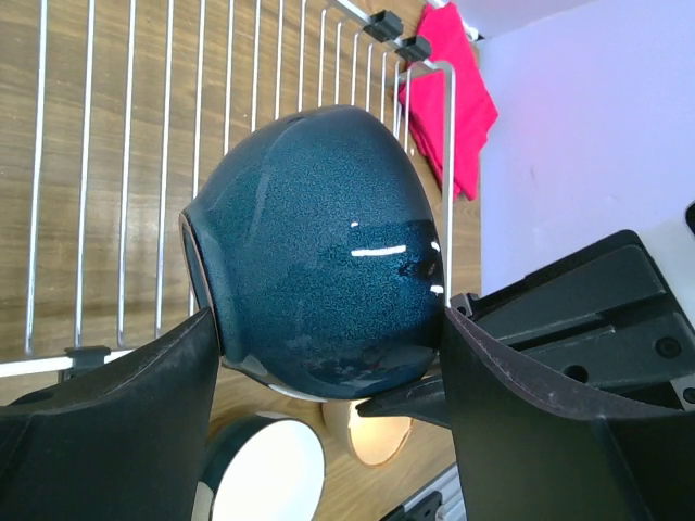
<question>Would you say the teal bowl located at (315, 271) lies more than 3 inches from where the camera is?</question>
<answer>Yep</answer>
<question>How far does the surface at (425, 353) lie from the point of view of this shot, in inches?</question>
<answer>5.6 inches</answer>
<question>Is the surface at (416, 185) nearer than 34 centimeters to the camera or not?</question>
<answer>Yep</answer>
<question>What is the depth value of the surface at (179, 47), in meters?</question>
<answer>0.334 meters</answer>
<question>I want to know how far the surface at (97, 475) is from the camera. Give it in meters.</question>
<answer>0.072 meters</answer>
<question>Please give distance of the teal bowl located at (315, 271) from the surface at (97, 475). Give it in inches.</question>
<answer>2.9 inches</answer>
